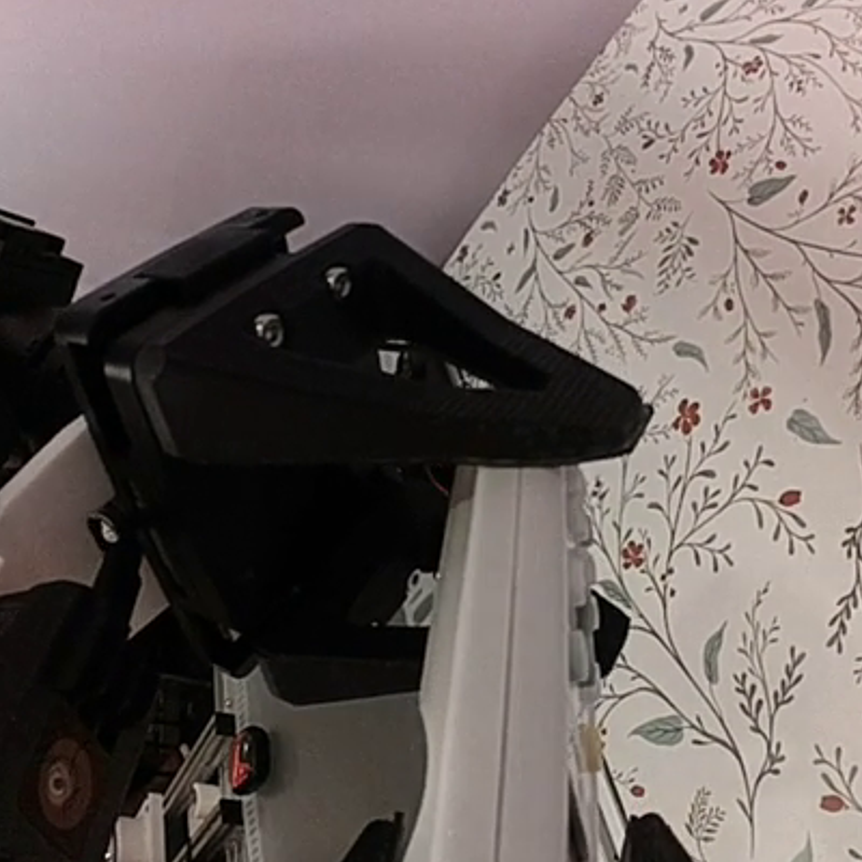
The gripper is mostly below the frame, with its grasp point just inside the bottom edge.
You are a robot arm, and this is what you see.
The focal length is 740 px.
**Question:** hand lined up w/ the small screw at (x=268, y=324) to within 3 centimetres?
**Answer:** no

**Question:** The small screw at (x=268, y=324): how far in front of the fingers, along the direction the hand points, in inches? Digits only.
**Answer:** 2.4

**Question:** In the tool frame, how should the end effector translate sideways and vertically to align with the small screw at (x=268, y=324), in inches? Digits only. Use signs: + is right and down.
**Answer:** [-1.7, -2.3]

